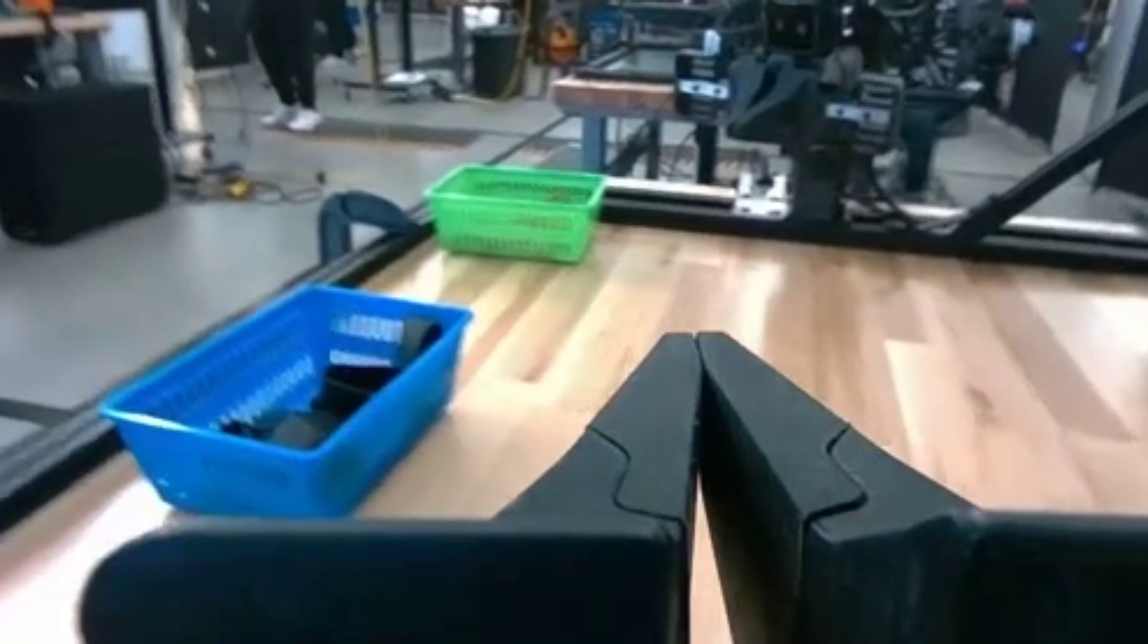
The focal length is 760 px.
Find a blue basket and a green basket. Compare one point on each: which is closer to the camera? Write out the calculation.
Blue basket: pixel (252, 370), depth: about 40.9 cm
Green basket: pixel (517, 212), depth: about 64.0 cm
Compare the depths: 40.9 < 64.0
Closer: blue basket
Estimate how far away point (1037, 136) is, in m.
4.699
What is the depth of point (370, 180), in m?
3.907
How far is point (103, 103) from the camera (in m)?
3.130
